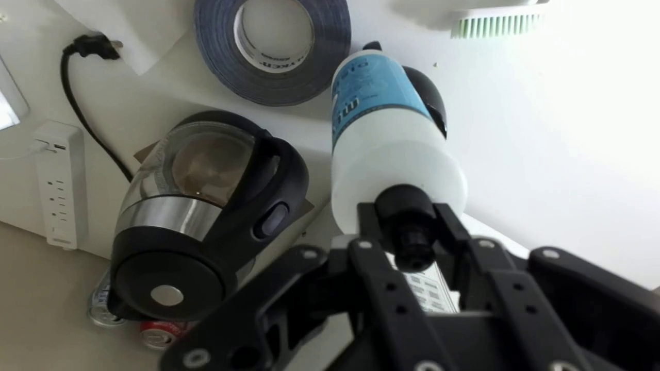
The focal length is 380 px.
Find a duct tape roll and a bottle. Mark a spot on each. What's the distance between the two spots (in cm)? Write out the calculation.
Duct tape roll: at (278, 78), depth ~ 39.9 cm
Bottle: at (390, 153), depth ~ 17.3 cm
Gap in the image plane ~ 13.0 cm
Depth gap = 39.9 - 17.3 = 22.6 cm
Straight-line distance = sqrt(gap in the image plane**2 + depth gap**2) = sqrt(13.0**2 + 22.6**2) = 26.1 cm
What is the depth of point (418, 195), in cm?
16.6
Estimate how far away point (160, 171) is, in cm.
38.1
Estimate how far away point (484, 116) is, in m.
0.479
